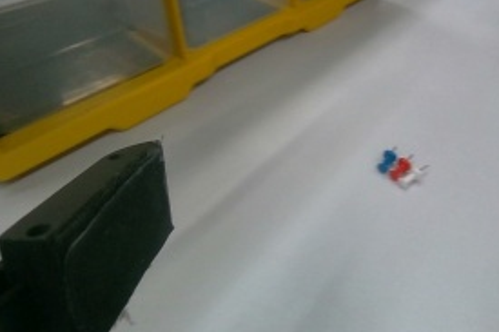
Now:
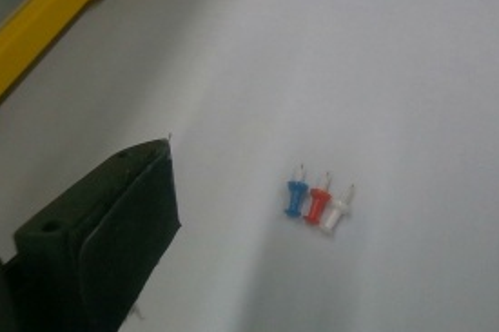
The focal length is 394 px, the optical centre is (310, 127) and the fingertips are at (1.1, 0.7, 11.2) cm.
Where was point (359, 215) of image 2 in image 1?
[428, 184]
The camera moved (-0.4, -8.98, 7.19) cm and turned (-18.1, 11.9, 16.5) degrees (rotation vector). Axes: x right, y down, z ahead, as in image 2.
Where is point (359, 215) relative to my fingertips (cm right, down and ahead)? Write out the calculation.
Same point in image 1: (428, 184)
Lens distortion: small
Corrected for the turn = (428, 184) rotated by (18.1, -11.9, -16.5) degrees = (338, 36)
Shift in y = 36 - 215 = -179 px
Pixels from centre = 36 - 127 = -91 px
Depth = (focal length * move down - pixels from centre * move ahead) / shift = (394 * (-8.98) - (-91) * 7.19) / (-179) = (-3538.12 - (-654.29)) / (-179) = -2883.83 / (-179) = 16.1 cm
Right of the camera = (x - centre x) * depth / focal length = (359 - 310) * 16.1 / 394 = 2.0 cm
Down from the camera = (y - centre y) * depth / focal length = (215 - 127) * 16.1 / 394 = 3.6 cm
From the fingertips = (right, down, depth) - fingertips = (2.0, 3.6, 16.1) - (1.1, 0.7, 11.2) = (0.9, 2.9, 4.9) cm
Would closing now pinch that exact spot? no
